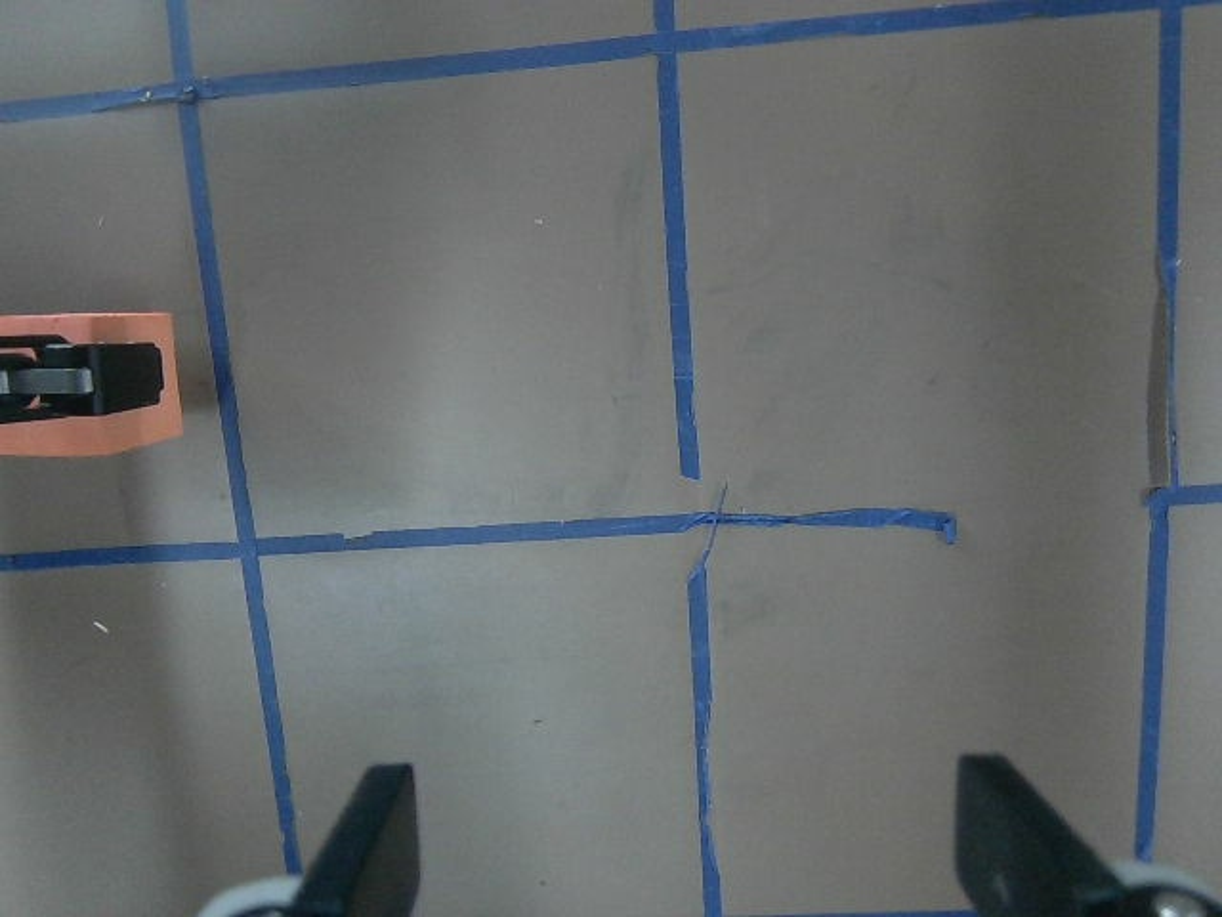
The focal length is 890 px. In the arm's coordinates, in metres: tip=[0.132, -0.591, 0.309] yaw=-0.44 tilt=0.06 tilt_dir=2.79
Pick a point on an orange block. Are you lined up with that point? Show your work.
Orange block: pixel (125, 430)
Where the gripper would land: (677, 506)
Offset right in the picture ≈ -0.251 m
Offset up in the picture ≈ 0.050 m
Picture right, in the arm's axes = (cos(yaw), sin(yaw)) = (cos(-0.44), sin(-0.44)) = (0.905, -0.426)
Picture up, in the arm's axes = (-sin(yaw), cos(yaw)) = (0.426, 0.905)
Move = offset right × picture right + offset up × picture up = -0.251 × (0.905, -0.426) + 0.050 × (0.426, 0.905) = (-0.206, 0.152) m
Target = tip + move = (0.132, -0.591) + (-0.206, 0.152) = (-0.074, -0.439) m
Distance to move = √((-0.206)² + 0.152²) = 0.256 m
Lined up (within 0.02 m)? 0.256 ≥ 0.02, so no
